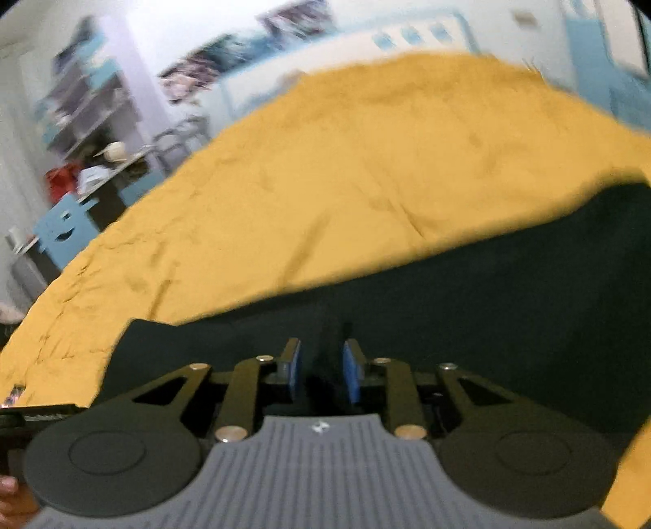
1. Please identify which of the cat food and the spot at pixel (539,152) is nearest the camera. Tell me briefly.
I can't see the cat food here.
2. Locate a yellow cover with one point.
(366,163)
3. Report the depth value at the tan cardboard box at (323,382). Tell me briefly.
This photo doesn't show any tan cardboard box.
4. How far does the camera sit from the blue chair? Tell me briefly.
Maybe 126.2 centimetres.
